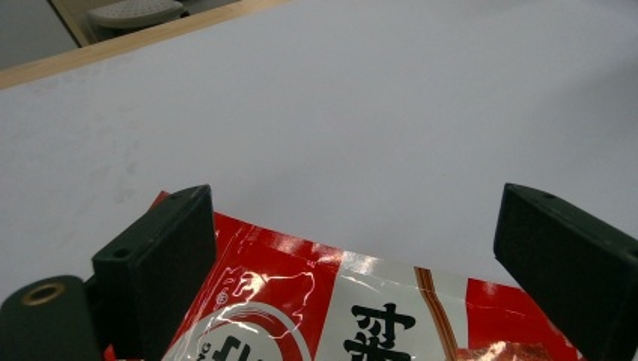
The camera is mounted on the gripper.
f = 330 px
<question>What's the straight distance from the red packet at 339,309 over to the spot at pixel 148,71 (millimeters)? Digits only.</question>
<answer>268</answer>
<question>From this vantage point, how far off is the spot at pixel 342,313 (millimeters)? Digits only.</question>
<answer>144</answer>
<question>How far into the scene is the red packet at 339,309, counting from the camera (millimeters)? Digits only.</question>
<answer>145</answer>
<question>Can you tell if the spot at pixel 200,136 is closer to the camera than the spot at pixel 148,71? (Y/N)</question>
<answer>Y</answer>
